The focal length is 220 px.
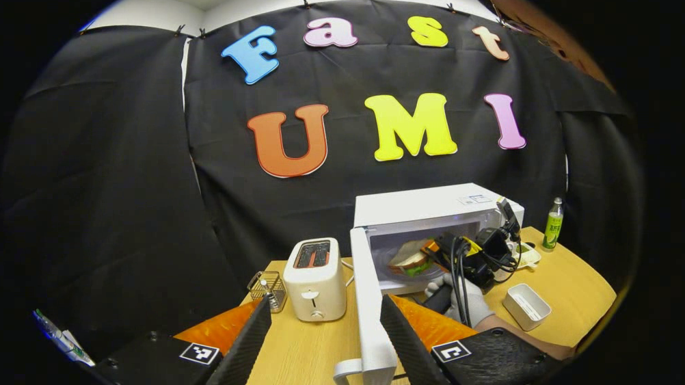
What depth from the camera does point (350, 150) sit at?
766 mm

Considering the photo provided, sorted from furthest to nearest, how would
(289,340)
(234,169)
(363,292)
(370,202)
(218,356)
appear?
(234,169) → (370,202) → (289,340) → (363,292) → (218,356)

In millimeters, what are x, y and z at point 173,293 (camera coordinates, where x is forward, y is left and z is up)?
(523, 598, -394)

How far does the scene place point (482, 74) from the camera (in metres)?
0.695

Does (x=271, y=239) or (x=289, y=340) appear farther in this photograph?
(x=271, y=239)

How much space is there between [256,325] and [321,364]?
1.112ft

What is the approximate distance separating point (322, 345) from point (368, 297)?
0.871 ft

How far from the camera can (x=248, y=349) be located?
0.251 feet

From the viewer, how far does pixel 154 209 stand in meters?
0.525

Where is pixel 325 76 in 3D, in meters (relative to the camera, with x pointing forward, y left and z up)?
(0.719, 0.058, 0.499)

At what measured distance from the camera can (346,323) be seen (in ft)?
1.337

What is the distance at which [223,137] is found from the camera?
71.7cm

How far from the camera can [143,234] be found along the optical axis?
475 millimetres

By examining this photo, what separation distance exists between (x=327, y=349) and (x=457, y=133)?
0.902 m

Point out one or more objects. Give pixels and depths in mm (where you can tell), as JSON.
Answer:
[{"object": "white toaster", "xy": [315, 290], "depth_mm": 388}, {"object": "small wire basket", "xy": [266, 288]}, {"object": "white tray", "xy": [527, 305]}, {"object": "green bottle", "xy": [554, 223]}, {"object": "counter", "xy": [297, 382]}, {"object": "oven door", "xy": [370, 321], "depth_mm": 176}]

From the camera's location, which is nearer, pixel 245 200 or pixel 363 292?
pixel 363 292

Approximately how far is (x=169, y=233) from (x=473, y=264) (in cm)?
84.3

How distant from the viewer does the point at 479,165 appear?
0.768m
